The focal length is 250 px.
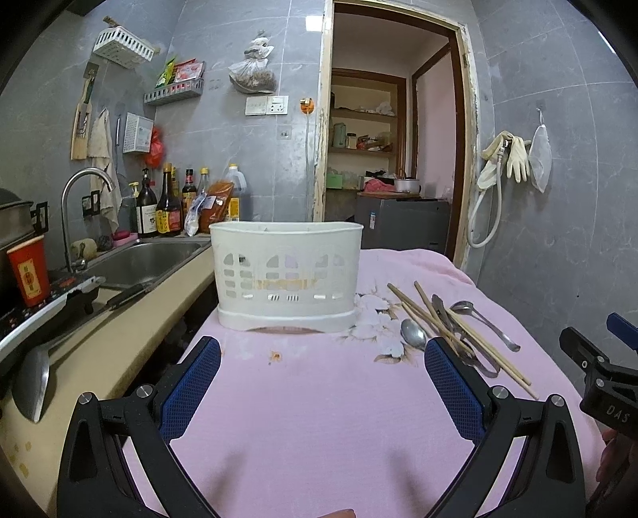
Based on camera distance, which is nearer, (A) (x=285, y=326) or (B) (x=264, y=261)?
(B) (x=264, y=261)

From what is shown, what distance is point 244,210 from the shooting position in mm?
867

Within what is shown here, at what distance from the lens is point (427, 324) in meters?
0.321

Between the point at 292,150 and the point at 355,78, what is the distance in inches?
64.14

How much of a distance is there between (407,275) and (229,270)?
361 mm

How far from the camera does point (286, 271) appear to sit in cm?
26.8

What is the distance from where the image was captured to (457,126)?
3.075ft

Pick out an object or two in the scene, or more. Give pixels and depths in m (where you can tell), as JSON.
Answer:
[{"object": "pink cloth", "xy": [319, 406], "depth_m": 0.188}, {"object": "steel sink", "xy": [144, 259], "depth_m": 0.679}, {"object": "beige counter", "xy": [99, 358]}, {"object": "white plastic utensil holder", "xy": [286, 274], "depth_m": 0.270}]

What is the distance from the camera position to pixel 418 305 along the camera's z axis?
374 millimetres

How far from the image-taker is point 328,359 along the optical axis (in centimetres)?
24.8

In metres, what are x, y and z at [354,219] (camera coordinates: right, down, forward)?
(0.255, -0.368, 1.782)

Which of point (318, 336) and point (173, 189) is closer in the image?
point (318, 336)

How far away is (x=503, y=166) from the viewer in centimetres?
74.3

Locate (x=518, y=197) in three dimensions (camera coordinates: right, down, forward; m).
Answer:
(0.831, -0.301, 0.746)

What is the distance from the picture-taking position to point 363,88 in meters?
1.872

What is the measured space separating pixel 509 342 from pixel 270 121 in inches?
39.12

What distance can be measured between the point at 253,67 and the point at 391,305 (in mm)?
938

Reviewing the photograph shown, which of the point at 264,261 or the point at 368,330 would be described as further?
the point at 368,330
